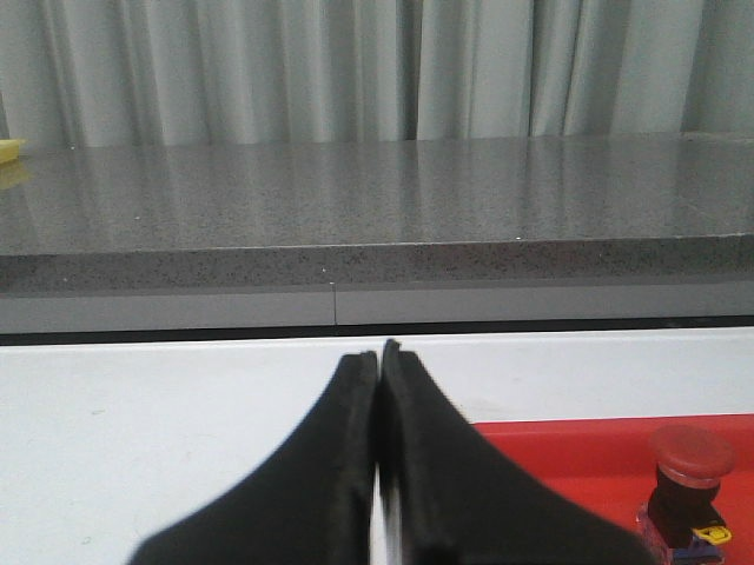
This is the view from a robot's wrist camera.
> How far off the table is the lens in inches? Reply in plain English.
The camera is at 10.9 inches.
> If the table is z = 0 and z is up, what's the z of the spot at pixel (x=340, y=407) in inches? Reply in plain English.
It's 8.6 inches up.
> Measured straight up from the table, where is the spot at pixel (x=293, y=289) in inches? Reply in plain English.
It's 1.9 inches up.
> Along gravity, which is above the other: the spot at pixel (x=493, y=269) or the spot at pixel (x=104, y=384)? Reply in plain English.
It's the spot at pixel (x=493, y=269).
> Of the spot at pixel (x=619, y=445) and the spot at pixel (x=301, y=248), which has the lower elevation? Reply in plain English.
The spot at pixel (x=619, y=445) is lower.
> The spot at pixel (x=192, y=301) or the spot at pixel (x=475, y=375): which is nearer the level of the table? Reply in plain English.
The spot at pixel (x=475, y=375) is lower.
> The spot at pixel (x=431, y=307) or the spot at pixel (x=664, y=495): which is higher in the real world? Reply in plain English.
It's the spot at pixel (x=664, y=495).
